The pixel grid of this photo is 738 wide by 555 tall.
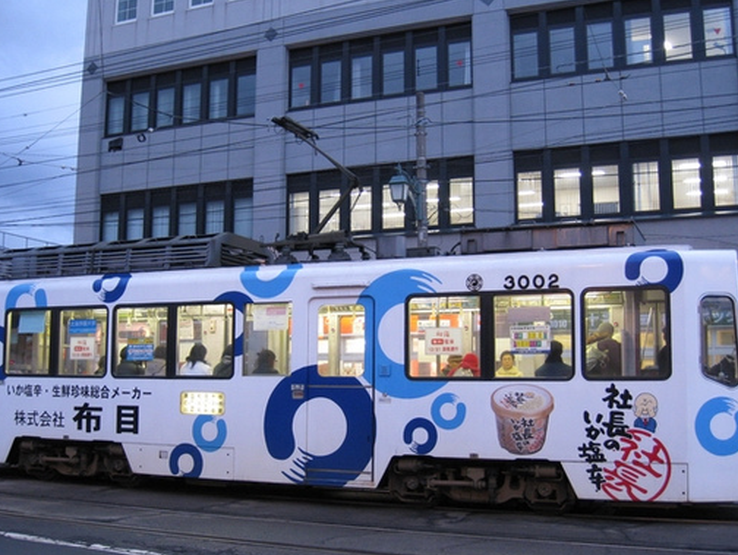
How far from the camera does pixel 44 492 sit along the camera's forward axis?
1083cm

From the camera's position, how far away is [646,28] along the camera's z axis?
843 inches

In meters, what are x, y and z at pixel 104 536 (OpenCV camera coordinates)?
(-2.70, 2.65, 7.95)

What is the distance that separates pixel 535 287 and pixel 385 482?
9.77 feet

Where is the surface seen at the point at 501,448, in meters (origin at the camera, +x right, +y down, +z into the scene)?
(1.48, 1.92, 8.74)

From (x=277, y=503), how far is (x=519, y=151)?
1472cm

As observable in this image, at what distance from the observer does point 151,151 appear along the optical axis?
2677 centimetres

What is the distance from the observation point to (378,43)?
24.1 m

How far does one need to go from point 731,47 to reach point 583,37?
3825mm

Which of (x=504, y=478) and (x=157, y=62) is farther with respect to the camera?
(x=157, y=62)

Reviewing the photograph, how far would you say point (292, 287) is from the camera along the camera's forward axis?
9766mm

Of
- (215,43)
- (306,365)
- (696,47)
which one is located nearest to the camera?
(306,365)

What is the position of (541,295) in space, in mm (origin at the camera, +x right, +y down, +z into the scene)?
(1949, 199, 8833)

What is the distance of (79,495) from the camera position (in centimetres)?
1061

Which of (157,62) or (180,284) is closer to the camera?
(180,284)

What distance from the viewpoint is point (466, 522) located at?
864 centimetres

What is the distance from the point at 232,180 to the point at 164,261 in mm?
14607

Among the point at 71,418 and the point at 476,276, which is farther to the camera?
the point at 71,418

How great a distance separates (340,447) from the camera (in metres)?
9.39

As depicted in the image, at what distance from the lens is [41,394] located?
36.9 feet

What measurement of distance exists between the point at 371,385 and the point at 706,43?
16376 mm

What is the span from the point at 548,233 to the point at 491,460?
284cm

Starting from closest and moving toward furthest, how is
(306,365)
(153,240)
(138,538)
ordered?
(138,538)
(306,365)
(153,240)
